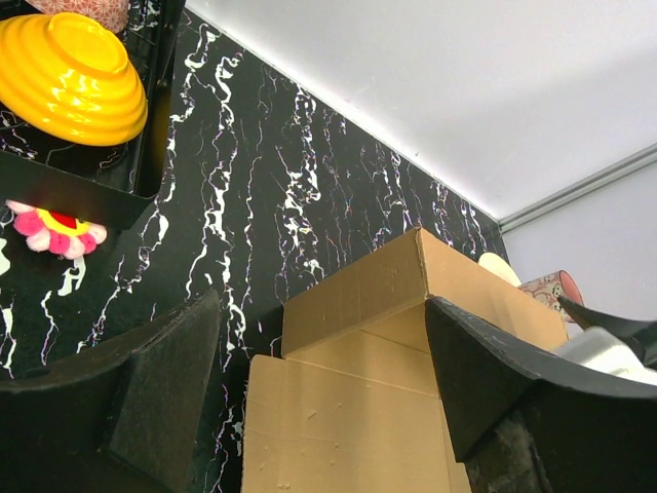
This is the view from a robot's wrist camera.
Suppose the planner flips the frame vertically. Which side, left or right, holds the plush flower at (69,236)?
A. left
B. right
A
Does moving the plush flower at (69,236) to the image centre require decreasing its x-coordinate?
A. yes
B. no
B
